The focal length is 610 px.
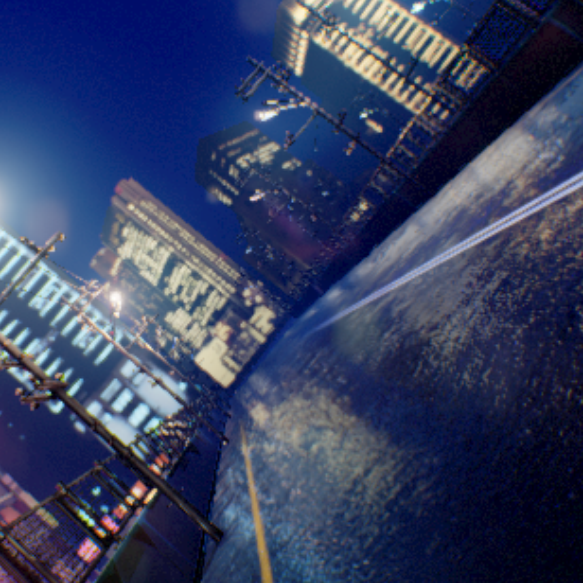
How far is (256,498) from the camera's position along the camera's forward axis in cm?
1062

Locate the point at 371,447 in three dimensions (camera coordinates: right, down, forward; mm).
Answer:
(819, 1700, 6891)

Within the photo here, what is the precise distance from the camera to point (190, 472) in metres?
17.2

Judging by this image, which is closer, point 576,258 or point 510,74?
point 576,258

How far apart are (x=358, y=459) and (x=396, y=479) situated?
1.51 metres

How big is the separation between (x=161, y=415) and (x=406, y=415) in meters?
72.7

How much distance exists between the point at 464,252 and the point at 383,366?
2.55 meters

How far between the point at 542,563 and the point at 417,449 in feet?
8.37

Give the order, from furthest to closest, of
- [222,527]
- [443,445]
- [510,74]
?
[510,74], [222,527], [443,445]

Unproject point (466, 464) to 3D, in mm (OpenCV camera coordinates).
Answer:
(1188, 1217, 4566)

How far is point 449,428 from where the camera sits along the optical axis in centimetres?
535

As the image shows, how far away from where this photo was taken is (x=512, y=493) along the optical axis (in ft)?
12.4

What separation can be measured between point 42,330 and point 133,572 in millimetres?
74015

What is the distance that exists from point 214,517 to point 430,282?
683 cm

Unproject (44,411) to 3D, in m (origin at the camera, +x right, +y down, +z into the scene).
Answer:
(-31.88, 15.49, 74.12)

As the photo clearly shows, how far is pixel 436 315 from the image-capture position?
9018mm

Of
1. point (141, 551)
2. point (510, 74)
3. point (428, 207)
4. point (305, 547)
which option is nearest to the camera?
point (305, 547)

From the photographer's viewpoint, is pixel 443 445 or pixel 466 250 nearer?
pixel 443 445

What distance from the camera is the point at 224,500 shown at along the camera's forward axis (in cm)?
1394

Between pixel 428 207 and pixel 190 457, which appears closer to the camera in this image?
pixel 190 457

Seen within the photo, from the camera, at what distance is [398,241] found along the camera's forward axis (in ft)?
82.2

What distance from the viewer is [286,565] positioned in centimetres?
639

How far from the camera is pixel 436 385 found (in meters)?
6.57
